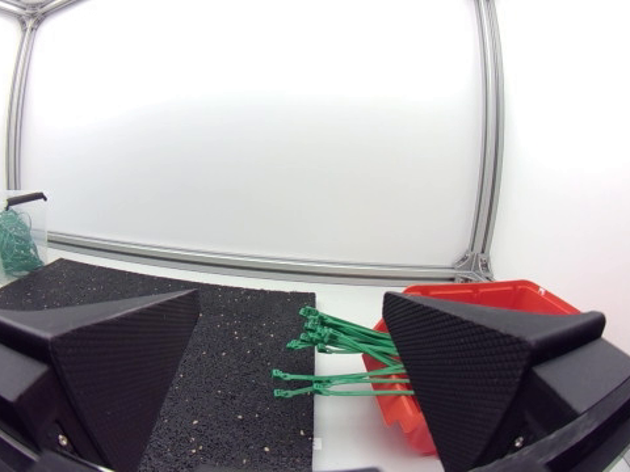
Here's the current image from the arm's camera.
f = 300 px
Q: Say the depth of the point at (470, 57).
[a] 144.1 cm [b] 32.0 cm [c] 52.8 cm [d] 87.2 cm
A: c
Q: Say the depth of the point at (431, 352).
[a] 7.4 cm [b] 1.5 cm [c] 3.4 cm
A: a
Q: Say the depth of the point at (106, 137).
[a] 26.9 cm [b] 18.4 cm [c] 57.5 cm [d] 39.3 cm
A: c
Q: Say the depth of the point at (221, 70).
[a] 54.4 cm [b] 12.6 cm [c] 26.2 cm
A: a
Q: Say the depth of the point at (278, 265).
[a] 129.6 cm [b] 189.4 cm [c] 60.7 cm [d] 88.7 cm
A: c
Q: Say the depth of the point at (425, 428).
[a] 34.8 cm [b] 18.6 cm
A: b
